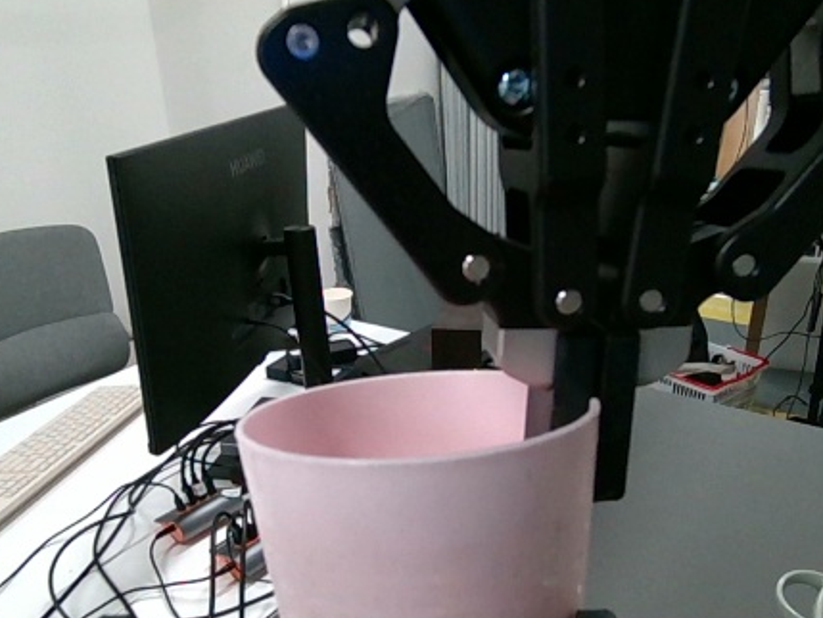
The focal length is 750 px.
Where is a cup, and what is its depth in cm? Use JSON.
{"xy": [424, 532], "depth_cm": 12.4}
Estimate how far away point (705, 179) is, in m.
0.134
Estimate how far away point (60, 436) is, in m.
1.131
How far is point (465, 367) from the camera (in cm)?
120.7
